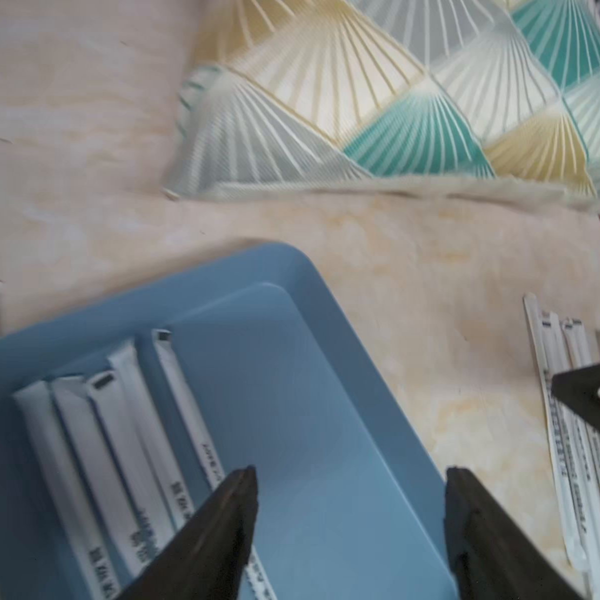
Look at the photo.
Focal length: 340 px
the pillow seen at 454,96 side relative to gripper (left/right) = right
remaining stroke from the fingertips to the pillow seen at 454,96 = 19.2 cm
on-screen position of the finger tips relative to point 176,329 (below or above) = below
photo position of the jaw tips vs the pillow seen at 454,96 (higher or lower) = lower
